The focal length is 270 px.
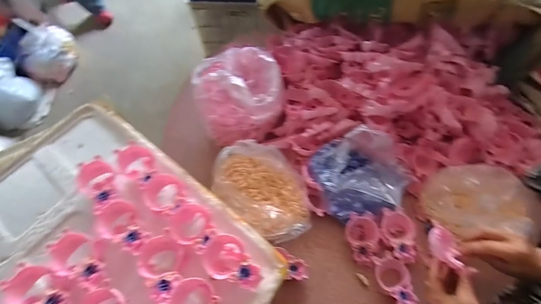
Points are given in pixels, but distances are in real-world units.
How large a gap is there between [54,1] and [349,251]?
2.694m

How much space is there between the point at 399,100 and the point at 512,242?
324 millimetres

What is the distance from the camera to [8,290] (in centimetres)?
38.6

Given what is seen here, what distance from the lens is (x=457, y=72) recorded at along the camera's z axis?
2.038 feet

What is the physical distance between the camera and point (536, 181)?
0.229 metres

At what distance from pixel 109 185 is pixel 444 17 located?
0.773 metres

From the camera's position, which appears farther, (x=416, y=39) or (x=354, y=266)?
(x=416, y=39)

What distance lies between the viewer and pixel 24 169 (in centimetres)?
53.5

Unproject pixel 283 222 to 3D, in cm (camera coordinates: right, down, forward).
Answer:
(2.7, 14.1, 53.6)

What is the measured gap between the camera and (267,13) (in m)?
0.859

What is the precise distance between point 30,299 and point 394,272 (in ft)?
2.026

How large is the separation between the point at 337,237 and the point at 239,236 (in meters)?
0.238

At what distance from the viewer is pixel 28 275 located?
0.400 meters

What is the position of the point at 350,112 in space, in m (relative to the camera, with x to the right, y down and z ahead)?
(0.196, -0.097, 0.656)

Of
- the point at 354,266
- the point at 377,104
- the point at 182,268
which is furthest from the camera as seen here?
the point at 377,104

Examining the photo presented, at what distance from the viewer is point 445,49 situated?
23.80 inches

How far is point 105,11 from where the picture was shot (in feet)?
7.066

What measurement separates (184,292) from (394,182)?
44.5 cm

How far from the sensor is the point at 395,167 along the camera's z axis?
1.881 feet

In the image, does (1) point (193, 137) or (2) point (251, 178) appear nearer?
(2) point (251, 178)

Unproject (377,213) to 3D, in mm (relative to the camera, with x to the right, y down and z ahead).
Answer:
(220, 126, 552)

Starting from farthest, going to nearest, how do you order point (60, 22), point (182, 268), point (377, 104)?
1. point (60, 22)
2. point (377, 104)
3. point (182, 268)

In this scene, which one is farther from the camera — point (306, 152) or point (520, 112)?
point (520, 112)
